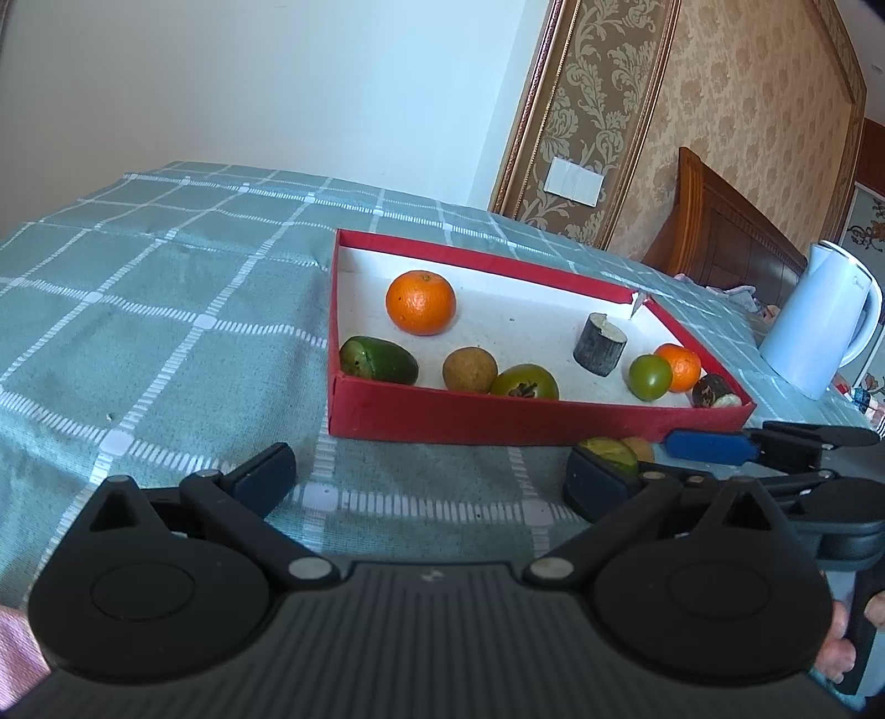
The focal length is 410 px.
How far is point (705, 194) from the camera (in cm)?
104.5
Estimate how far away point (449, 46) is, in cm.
71.6
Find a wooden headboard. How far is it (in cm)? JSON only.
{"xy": [714, 238], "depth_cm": 113.5}
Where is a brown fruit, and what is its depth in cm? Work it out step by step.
Location: (468, 370)
Endpoints: (443, 366), (497, 371)
Apparent size = sqrt((497 - 443)^2 + (371 - 366)^2) = 54 px
Actual size: about 2.8 cm
Distance from the camera = focal length * actual size / apparent size = 410 * 2.8 / 54 = 21.3 cm
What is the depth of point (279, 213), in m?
0.41
